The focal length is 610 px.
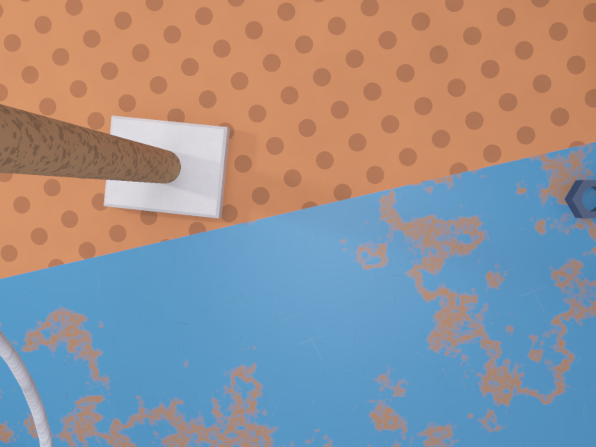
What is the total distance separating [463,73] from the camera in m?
0.417

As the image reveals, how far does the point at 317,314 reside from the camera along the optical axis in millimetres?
430

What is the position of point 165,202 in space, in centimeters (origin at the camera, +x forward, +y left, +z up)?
(41.6, 9.1, 1.5)

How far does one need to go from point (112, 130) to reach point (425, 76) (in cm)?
21.8

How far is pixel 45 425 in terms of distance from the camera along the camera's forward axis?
26.3cm

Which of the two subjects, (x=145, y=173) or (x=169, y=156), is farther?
(x=169, y=156)

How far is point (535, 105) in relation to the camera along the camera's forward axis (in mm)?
416

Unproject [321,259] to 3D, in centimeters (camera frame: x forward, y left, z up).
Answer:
(42.8, -1.7, -2.5)

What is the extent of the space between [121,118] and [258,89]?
0.316 ft

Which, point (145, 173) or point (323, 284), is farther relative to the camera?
point (323, 284)

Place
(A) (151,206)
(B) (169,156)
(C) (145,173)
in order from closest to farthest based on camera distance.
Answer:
(C) (145,173)
(B) (169,156)
(A) (151,206)

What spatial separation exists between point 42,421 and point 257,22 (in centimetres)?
28.9

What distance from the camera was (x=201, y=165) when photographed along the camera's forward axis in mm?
414

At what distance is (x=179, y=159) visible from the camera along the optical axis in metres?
0.415

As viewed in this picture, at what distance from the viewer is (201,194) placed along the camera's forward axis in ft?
1.361

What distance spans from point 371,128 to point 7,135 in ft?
0.899

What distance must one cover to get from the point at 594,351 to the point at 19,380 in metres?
0.365

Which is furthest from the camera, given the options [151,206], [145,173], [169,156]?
[151,206]

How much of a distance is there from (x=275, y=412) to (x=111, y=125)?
23.2 cm

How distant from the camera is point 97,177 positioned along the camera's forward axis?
0.287 m

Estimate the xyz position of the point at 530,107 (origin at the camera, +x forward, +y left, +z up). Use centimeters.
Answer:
(41.6, -15.9, 7.9)

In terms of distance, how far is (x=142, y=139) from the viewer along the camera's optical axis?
41.5cm

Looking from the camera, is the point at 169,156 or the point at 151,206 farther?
the point at 151,206
